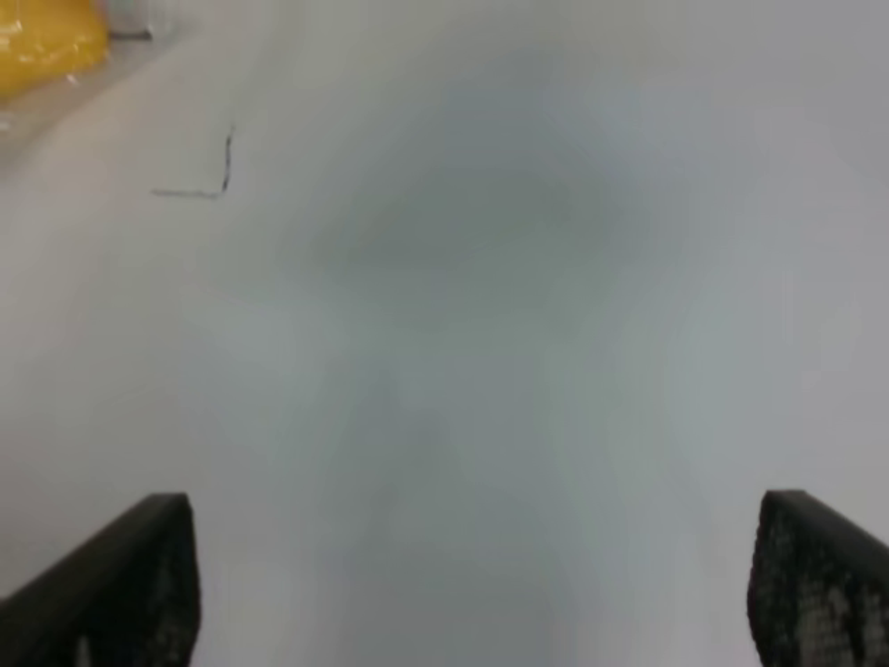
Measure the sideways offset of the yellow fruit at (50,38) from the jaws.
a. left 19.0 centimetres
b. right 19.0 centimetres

a

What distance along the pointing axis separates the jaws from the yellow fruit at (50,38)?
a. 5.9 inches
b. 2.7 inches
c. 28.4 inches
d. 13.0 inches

d

